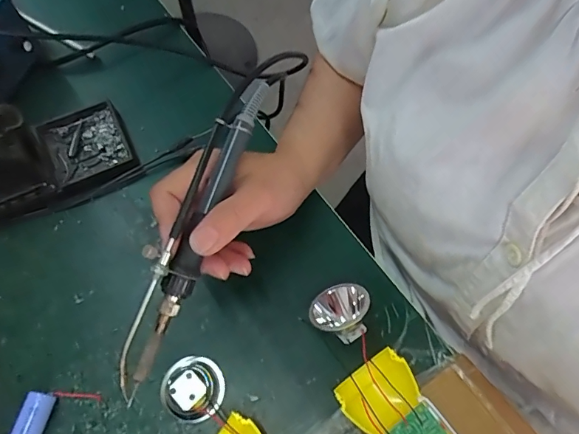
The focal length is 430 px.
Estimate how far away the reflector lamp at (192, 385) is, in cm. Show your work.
Edge pixels: (192, 355), (192, 423)
Real span across the line of sight: about 4.6 cm
Apparent span = 423 - 355 = 68 px
Depth = focal length * real span / apparent span = 430 * 4.6 / 68 = 29.1 cm
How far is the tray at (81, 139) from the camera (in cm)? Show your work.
Edge pixels: (50, 160), (125, 130)
Real span across the line of sight: about 7.1 cm
Apparent span = sqrt((125 - 50)^2 + (160 - 130)^2) = 81 px
Depth = focal length * real span / apparent span = 430 * 7.1 / 81 = 37.7 cm
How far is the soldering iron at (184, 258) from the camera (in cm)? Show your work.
Edge pixels: (247, 89), (130, 404)
Real span across the line of sight: about 20.3 cm
Apparent span = sqrt((247 - 130)^2 + (404 - 89)^2) = 336 px
Depth = focal length * real span / apparent span = 430 * 20.3 / 336 = 26.0 cm
